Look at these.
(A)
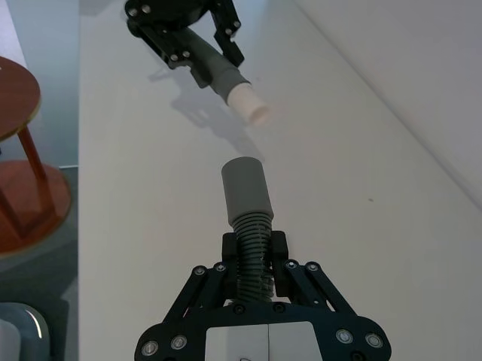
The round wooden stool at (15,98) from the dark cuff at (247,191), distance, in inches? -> 33.0 inches.
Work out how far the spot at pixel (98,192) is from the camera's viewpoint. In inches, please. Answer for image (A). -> 12.2 inches.
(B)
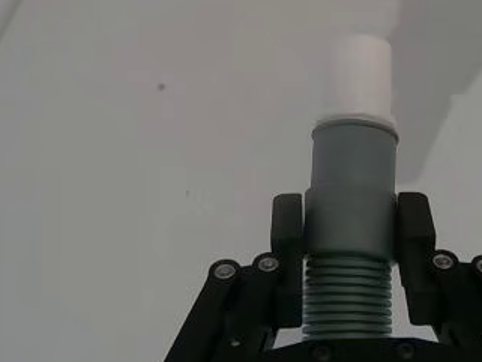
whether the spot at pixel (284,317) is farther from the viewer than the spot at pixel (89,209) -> No.
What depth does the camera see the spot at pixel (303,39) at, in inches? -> 14.1 inches.
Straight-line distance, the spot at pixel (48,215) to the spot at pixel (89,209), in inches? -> 1.1 inches.
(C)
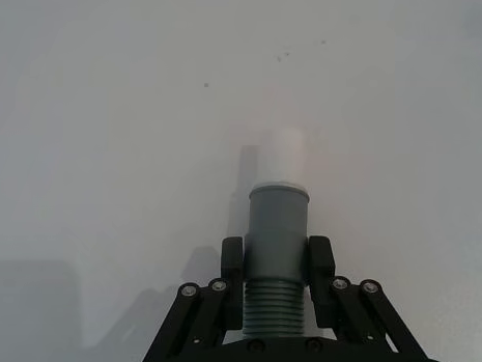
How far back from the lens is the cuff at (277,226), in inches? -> 6.4 inches.
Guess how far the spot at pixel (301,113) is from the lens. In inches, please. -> 8.4 inches.
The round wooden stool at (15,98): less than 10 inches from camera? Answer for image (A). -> No.
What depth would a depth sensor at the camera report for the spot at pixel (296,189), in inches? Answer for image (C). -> 6.7 inches.
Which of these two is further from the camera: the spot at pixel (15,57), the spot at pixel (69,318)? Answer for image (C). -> The spot at pixel (15,57).
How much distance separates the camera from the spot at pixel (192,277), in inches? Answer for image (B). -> 12.5 inches.
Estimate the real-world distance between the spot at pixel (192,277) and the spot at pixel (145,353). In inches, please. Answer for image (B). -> 1.7 inches.
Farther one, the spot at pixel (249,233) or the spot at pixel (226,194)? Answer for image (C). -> The spot at pixel (226,194).
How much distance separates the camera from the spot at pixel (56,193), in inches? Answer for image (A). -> 42.7 inches.
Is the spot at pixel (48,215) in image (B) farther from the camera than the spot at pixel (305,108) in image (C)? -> Yes.
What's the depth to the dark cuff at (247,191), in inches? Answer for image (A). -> 6.8 inches.
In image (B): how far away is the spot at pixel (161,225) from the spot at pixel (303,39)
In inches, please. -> 5.5 inches.
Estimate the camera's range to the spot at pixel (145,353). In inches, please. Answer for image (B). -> 12.2 inches.
